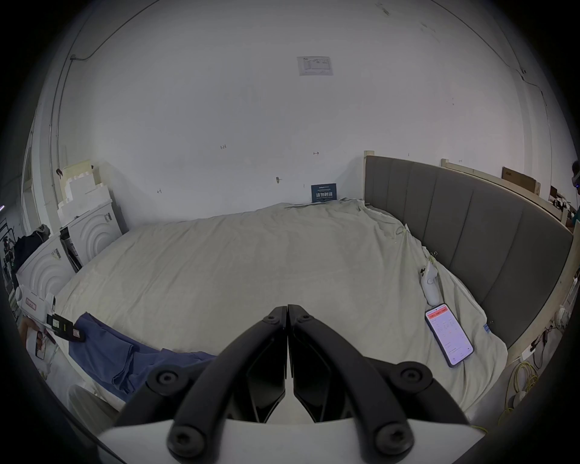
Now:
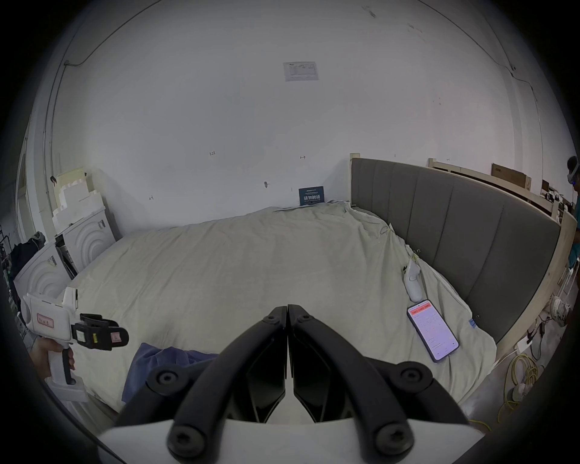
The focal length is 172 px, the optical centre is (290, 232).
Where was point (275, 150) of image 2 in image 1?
[288, 145]
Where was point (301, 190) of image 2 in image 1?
[313, 187]
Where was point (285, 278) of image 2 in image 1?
[300, 278]
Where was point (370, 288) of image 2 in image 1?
[388, 290]
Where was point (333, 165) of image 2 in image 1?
[347, 163]
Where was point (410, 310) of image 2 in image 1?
[427, 314]
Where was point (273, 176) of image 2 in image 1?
[285, 172]
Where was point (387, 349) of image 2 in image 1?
[405, 354]
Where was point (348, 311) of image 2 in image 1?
[366, 314]
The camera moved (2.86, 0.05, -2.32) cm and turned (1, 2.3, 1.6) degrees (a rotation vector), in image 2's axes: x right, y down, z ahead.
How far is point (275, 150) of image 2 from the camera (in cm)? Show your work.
Match in image 1: (288, 145)
Lens distortion: too large to triangulate
Estimated depth: about 105.3 cm
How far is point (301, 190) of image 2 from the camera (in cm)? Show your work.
Match in image 1: (313, 187)
Lens distortion: small
With the camera's turn undone = (313, 187) rotated by (-1, -2.3, -1.6) degrees = (305, 190)
Shift in x = 305 - 301 = 4 px, too small to triangulate
Estimated depth: about 117.9 cm
